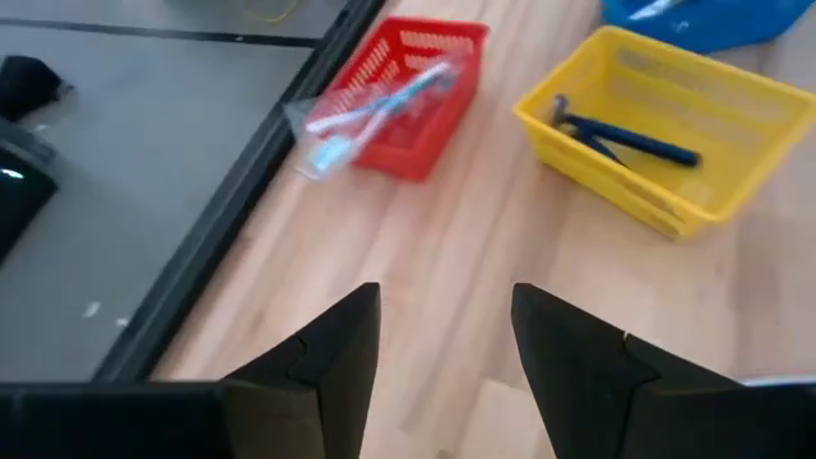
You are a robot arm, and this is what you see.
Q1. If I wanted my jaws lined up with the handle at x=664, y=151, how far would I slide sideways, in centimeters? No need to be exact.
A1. 18 centimeters right

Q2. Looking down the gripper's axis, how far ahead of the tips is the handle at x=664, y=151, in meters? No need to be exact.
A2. About 0.21 meters

